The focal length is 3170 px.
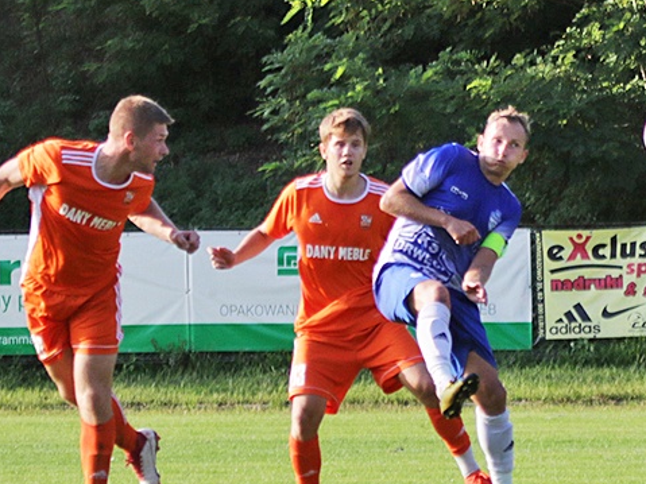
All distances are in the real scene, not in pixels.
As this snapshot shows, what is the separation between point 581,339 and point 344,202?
74.0 ft

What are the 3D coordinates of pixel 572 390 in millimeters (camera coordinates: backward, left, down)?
(-39346, -3099, 1842)

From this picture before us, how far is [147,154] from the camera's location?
15.2 meters

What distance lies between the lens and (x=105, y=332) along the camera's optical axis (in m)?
15.5

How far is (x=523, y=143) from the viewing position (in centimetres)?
1581

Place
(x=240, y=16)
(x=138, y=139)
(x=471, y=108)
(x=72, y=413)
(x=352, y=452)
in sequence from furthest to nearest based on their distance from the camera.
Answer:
1. (x=240, y=16)
2. (x=471, y=108)
3. (x=72, y=413)
4. (x=352, y=452)
5. (x=138, y=139)

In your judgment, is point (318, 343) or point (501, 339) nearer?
point (318, 343)

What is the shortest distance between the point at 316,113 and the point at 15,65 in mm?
15796

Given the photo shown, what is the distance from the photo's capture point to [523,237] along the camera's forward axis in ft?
130

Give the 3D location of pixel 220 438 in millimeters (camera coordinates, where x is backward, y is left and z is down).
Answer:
(-29408, 952, 1828)

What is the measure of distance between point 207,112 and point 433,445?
114 feet

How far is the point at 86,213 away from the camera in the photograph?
15.5 meters

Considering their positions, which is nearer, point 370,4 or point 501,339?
point 501,339

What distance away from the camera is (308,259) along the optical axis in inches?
709

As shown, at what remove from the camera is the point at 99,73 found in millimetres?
59761

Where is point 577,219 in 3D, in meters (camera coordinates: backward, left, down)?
(-49.58, -3.99, -0.36)

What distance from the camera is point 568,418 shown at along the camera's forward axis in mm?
34063

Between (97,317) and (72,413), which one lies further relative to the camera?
(72,413)

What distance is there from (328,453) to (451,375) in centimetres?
1160

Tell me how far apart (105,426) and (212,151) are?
4480 centimetres

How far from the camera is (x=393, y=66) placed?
182 ft

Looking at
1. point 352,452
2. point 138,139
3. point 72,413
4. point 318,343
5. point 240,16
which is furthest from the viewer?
point 240,16

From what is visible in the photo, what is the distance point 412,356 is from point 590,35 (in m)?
32.5
